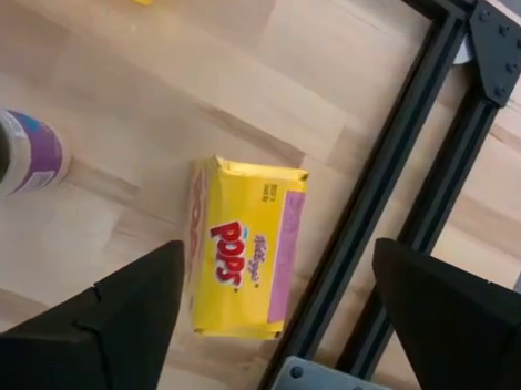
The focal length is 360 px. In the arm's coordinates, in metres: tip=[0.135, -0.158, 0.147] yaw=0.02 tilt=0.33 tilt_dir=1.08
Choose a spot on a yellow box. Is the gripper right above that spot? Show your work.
Yellow box: at (247, 197)
Where the gripper would land: (265, 241)
Gap right in the image ≈ -0.007 m
Gap up in the image ≈ 0.017 m
Image right, in the arm's axes = (cos(yaw), sin(yaw)) = (cos(0.02), sin(0.02)) = (1.000, 0.020)
Image up, in the arm's axes = (-sin(yaw), cos(yaw)) = (-0.020, 1.000)
Move = gap right * image right + gap up * image up = -0.007 * (1.000, 0.020) + 0.017 * (-0.020, 1.000) = (-0.007, 0.017) m
Goal = tip + move = (0.135, -0.158) + (-0.007, 0.017) = (0.128, -0.141) m
Distance to move = sqrt((-0.007)^2 + 0.017^2) = 0.018 m
Lined up (within 0.02 m)? 0.018 < 0.02, so yes
